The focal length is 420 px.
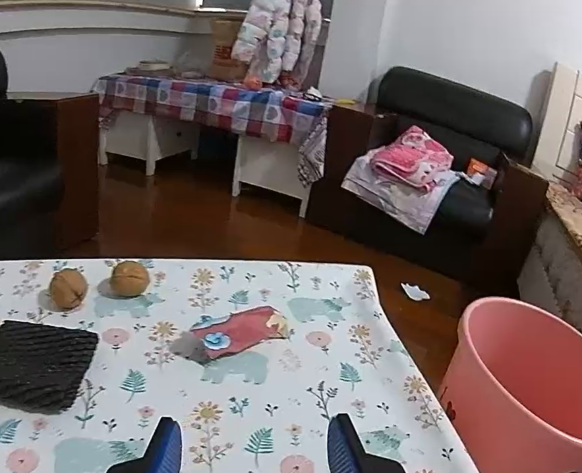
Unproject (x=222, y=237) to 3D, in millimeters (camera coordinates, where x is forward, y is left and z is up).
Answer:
(1611, 266, -3)

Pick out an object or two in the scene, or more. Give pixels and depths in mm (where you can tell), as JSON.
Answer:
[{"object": "pink bucket", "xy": [540, 384], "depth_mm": 431}, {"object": "black foam net", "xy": [32, 364]}, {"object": "checked side table", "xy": [213, 108], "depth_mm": 1819}, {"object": "red wrapper", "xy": [237, 330], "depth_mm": 323}, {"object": "floral tablecloth", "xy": [95, 469]}]

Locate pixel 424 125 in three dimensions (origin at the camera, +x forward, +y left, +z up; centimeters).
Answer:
(191.1, -64.4, 55.6)

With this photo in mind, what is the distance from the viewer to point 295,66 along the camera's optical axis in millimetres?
2007

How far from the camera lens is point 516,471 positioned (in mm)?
279

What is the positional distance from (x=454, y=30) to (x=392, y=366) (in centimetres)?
216.1

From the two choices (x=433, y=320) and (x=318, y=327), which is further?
(x=433, y=320)

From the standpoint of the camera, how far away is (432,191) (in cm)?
151.8

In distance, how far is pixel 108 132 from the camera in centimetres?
213.8

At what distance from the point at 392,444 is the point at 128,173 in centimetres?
216.2

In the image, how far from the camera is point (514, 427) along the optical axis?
0.274 m

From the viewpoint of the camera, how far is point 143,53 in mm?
2235

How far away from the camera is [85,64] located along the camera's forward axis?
1.874m

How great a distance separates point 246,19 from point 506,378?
73.24 inches

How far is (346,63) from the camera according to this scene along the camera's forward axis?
2.118 meters

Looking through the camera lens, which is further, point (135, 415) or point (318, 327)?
point (318, 327)

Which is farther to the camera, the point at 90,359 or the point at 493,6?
the point at 493,6

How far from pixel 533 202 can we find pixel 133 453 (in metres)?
1.574
